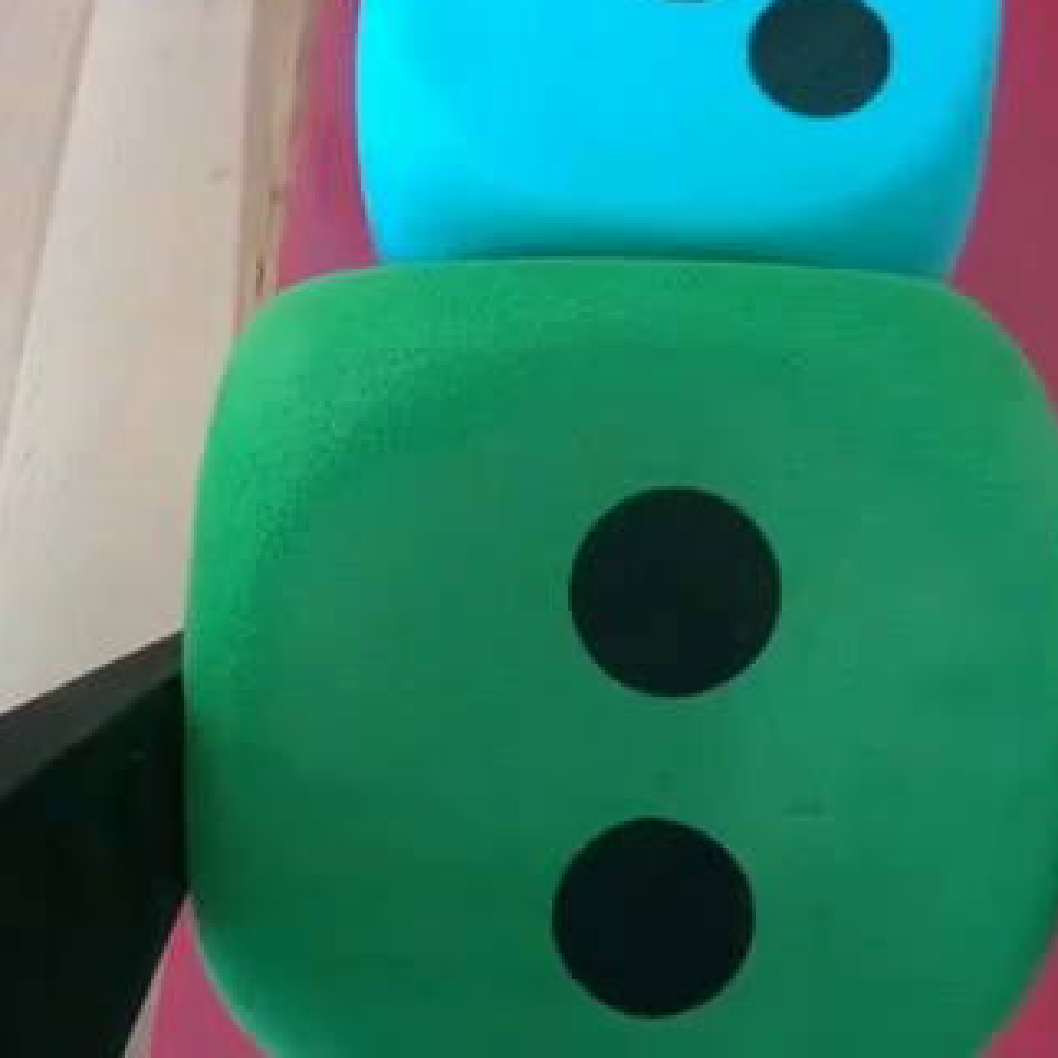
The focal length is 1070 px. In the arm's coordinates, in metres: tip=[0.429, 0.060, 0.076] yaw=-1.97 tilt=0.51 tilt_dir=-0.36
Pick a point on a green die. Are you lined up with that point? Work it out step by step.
Green die: pixel (642, 665)
Spot straight below the gripper: (626, 660)
Error right in the image ~ 0.000 m
Error up in the image ~ 0.000 m
Image right, in the arm's axes = (cos(yaw), sin(yaw)) = (cos(-1.97), sin(-1.97)) = (-0.389, -0.921)
Image up, in the arm's axes = (-sin(yaw), cos(yaw)) = (0.921, -0.389)
Move = error right * image right + error up * image up = 0.000 * (-0.389, -0.921) + 0.000 * (0.921, -0.389) = (0.000, 0.000) m
Goal = tip + move = (0.429, 0.060) + (0.000, 0.000) = (0.429, 0.060) m
Distance to move = sqrt(0.000**2 + 0.000**2) = 0.000 m
Lined up (within 0.02 m)? 0.000 < 0.02, so yes
